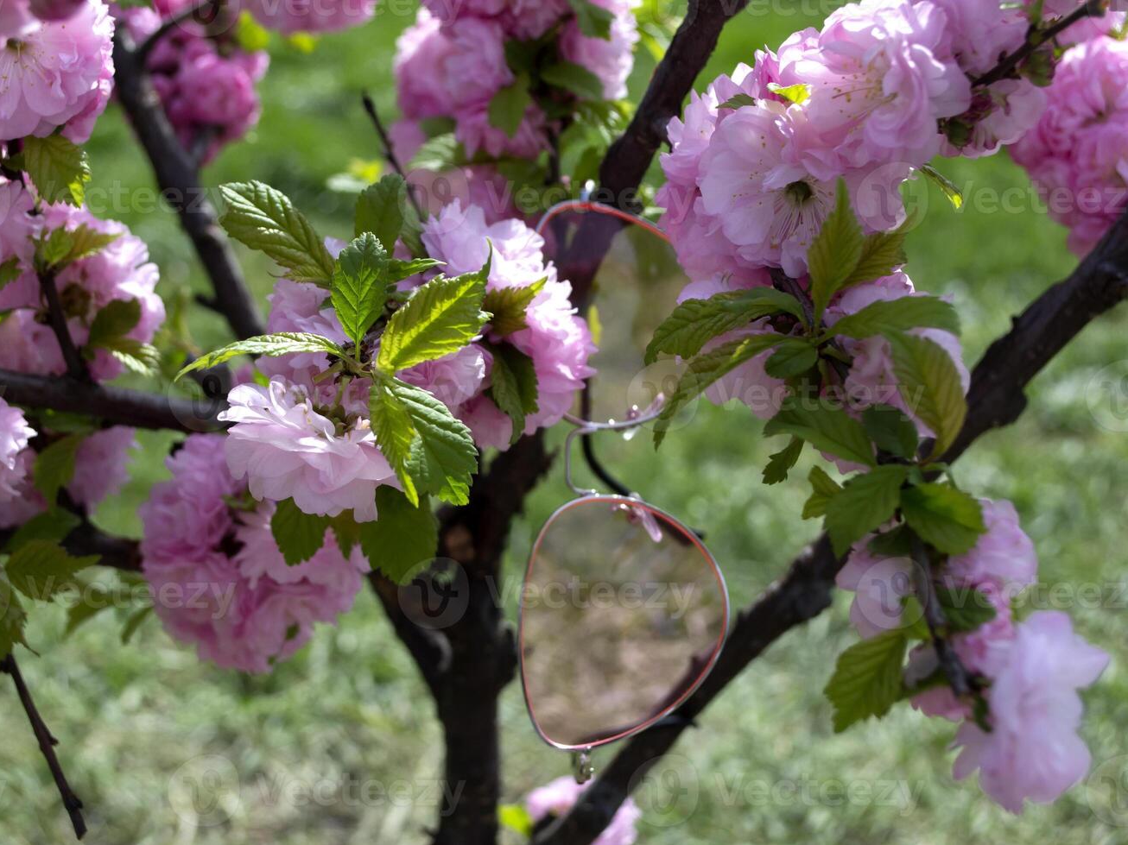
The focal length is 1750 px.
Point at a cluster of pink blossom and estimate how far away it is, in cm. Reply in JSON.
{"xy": [995, 654], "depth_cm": 35.6}
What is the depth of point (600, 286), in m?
0.536
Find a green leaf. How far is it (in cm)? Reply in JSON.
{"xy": [265, 349], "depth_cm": 37.6}
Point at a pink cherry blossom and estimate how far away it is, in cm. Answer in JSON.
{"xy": [1034, 715], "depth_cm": 35.0}
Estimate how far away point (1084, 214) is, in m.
0.544
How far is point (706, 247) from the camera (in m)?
0.407
